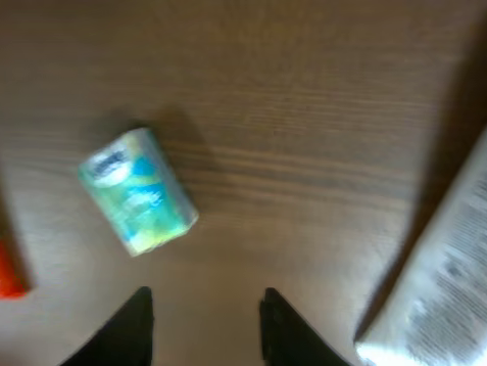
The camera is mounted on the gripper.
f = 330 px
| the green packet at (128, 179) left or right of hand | Left |
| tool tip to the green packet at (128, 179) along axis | 12 centimeters |
